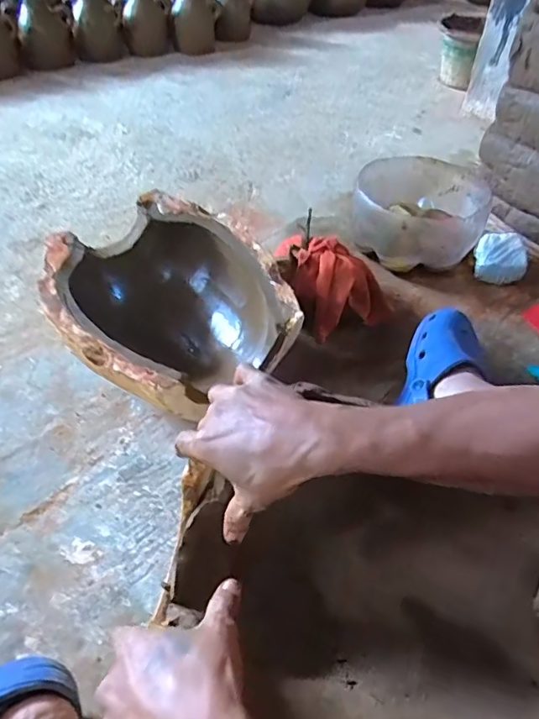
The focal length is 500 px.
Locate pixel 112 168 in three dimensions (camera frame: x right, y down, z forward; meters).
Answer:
(-0.374, -0.454, 1.177)

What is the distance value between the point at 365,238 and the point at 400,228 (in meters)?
0.076

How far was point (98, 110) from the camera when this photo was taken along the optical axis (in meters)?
1.382

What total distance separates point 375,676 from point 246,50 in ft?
6.485

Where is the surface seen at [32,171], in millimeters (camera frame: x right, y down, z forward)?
(-549, -434, 1146)

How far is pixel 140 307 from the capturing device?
722 mm

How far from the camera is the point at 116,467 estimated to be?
63.5 cm

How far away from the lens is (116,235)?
0.979 meters

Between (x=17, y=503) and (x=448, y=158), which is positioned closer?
(x=17, y=503)

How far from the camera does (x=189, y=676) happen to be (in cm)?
28.7

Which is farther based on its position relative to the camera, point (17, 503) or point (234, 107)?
point (234, 107)

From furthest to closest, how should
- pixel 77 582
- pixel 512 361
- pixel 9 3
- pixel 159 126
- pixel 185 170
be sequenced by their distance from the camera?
pixel 9 3
pixel 159 126
pixel 185 170
pixel 512 361
pixel 77 582

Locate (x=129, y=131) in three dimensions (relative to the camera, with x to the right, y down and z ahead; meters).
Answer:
(-0.371, -0.605, 1.314)

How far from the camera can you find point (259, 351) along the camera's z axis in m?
0.653

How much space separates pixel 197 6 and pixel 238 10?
0.182m

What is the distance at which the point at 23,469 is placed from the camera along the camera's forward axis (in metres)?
0.625

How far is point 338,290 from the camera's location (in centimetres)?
73.5

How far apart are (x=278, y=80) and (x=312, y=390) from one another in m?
1.472

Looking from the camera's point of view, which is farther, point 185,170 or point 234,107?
point 234,107

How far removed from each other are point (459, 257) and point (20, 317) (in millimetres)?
751

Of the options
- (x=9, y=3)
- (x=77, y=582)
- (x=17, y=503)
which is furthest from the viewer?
(x=9, y=3)

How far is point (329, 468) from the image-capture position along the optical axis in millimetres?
364

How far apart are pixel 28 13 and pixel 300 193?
114.1cm
